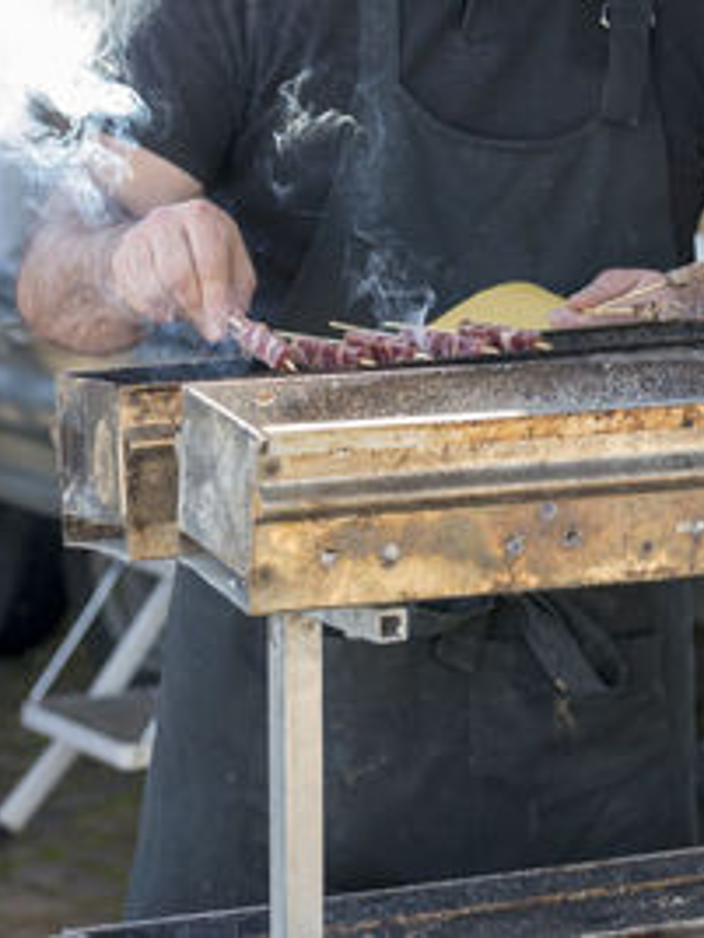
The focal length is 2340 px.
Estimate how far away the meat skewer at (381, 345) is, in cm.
199.5
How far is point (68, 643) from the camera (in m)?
5.180
